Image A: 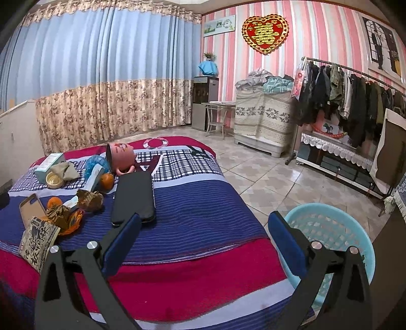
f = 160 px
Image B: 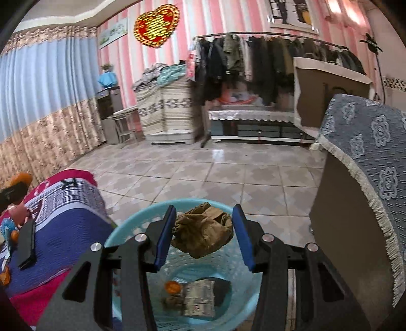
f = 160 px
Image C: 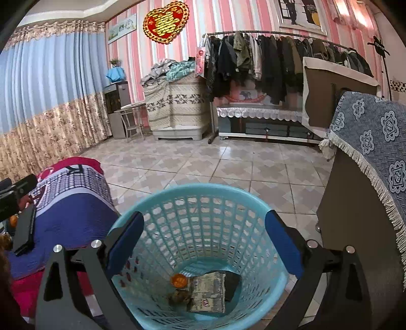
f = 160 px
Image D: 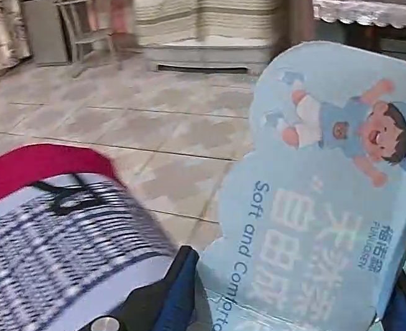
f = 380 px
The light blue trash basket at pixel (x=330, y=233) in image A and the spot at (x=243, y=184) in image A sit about 1.01 m from each other.
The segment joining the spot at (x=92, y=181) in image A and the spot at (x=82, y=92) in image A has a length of 2.22 m.
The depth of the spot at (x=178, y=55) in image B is 1.79 m.
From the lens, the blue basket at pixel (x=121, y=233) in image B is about 0.23 m away.
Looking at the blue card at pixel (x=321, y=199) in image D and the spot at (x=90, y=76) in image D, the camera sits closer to the blue card at pixel (x=321, y=199) in image D.
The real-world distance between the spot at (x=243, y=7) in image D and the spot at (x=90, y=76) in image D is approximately 1.02 m.
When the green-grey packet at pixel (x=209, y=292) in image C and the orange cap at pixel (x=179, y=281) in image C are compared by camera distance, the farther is the orange cap.
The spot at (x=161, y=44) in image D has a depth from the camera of 1.98 m.
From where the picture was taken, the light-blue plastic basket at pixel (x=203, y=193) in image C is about 0.28 m away.
